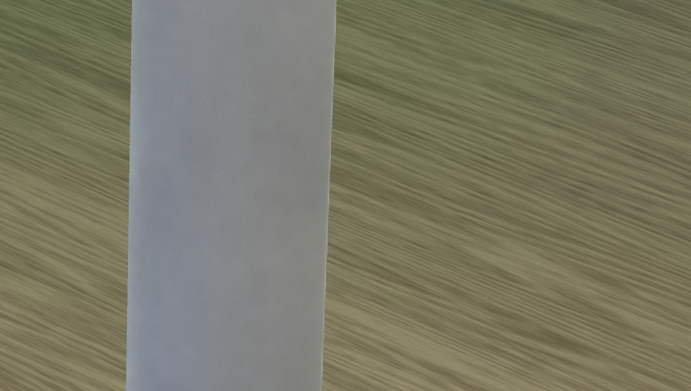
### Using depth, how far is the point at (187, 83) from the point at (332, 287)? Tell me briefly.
Approximately 2273mm.

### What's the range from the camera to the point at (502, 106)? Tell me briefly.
Estimated at 3834mm.

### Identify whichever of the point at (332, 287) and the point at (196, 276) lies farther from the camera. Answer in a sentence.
It's the point at (332, 287).

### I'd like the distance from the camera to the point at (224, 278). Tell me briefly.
1154mm or so.

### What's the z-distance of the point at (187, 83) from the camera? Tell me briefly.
Approximately 1132mm.

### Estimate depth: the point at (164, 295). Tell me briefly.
Close to 1165mm.

